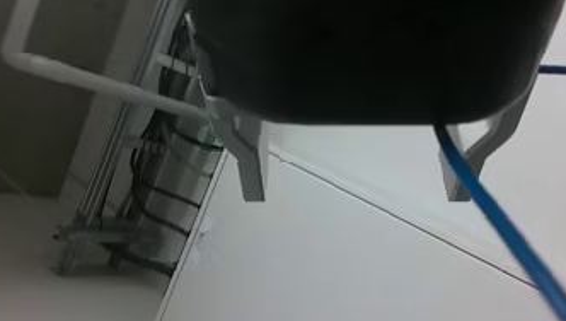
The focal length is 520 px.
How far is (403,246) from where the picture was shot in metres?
1.17

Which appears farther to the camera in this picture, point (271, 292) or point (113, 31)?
point (113, 31)

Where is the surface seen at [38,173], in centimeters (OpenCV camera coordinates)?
(-106.3, 5.6, 235.2)

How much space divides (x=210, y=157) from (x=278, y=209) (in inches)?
21.08

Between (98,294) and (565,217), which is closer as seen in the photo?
(565,217)

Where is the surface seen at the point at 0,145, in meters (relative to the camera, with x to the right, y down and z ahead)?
(-1.145, -0.059, 2.205)

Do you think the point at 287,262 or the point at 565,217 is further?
the point at 287,262

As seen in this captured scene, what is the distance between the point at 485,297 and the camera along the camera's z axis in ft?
3.40

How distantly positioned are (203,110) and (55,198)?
3.421ft

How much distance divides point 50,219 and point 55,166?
0.31 m

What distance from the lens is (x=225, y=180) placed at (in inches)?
60.87

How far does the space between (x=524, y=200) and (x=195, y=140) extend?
111.8 centimetres

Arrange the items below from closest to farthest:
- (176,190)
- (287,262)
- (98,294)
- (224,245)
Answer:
1. (287,262)
2. (224,245)
3. (98,294)
4. (176,190)

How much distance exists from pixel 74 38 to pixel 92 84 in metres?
0.88

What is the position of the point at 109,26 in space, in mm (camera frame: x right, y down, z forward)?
(-755, -586, 2344)

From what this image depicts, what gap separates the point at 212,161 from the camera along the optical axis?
6.089 feet

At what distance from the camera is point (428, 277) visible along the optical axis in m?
1.12

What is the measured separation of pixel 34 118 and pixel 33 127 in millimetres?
37

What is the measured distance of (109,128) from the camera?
1.77m

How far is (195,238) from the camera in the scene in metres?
1.58

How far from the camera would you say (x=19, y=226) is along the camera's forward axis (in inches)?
79.43

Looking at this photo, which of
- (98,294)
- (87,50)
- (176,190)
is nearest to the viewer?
(98,294)

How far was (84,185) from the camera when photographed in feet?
7.70
